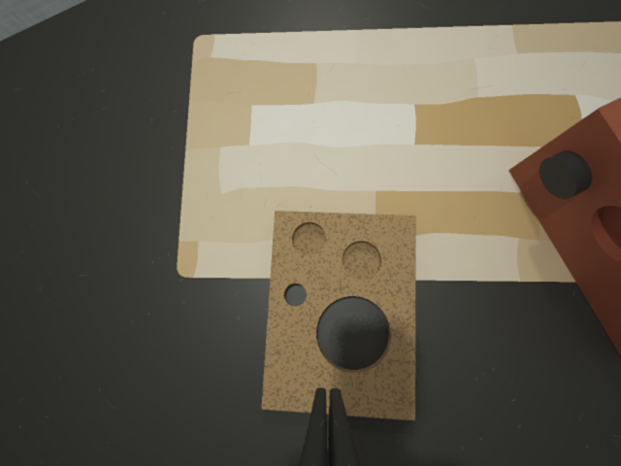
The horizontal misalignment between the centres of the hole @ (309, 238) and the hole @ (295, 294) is 4.0 cm.
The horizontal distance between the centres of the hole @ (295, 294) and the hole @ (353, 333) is 4.8 cm.
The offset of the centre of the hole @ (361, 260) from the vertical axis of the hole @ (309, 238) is 4.0 cm.
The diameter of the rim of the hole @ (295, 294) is 1.6 cm.
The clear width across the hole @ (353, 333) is 5.0 cm.
